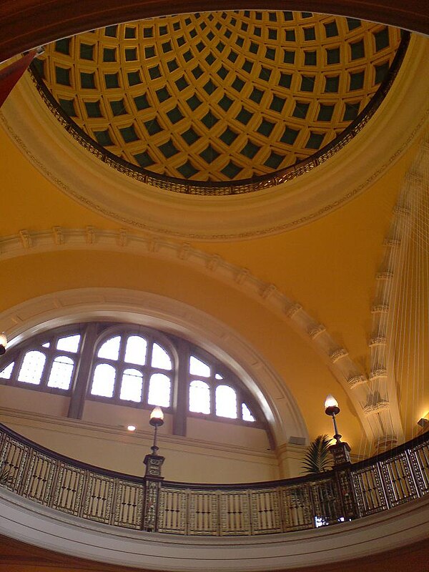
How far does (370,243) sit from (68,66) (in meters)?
8.78

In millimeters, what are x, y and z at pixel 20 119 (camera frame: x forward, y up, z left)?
(10953, 3421, 3977)

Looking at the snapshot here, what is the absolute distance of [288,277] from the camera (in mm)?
13164

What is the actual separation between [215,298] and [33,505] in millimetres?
7454

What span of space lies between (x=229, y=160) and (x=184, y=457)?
8988mm

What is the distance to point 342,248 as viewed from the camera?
41.3ft

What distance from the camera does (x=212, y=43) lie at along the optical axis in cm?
1590

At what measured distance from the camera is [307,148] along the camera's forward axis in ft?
51.2

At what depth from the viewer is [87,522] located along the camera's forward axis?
301 inches

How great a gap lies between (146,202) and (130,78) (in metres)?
4.31

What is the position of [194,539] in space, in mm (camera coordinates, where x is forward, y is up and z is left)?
(8016, -3800, 306)

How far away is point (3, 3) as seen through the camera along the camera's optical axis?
374cm

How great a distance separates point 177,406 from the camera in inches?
478

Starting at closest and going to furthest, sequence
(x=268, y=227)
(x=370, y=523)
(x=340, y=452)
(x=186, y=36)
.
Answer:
(x=370, y=523)
(x=340, y=452)
(x=268, y=227)
(x=186, y=36)

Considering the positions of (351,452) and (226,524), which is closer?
(226,524)

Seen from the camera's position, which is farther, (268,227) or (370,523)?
(268,227)

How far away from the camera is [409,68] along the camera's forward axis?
1069 cm

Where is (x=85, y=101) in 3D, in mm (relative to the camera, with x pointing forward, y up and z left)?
(14234, 4921, 3436)

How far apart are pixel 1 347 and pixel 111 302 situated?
197 inches

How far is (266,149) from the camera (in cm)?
1611

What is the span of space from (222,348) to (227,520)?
518cm

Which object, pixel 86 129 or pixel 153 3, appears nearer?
pixel 153 3

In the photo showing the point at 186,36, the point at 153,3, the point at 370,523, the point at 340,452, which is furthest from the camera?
the point at 186,36
